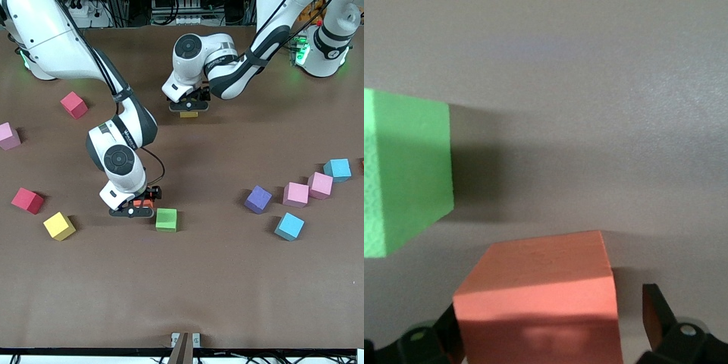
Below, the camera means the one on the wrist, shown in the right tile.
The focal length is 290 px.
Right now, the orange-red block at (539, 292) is 58 millimeters from the gripper tips.
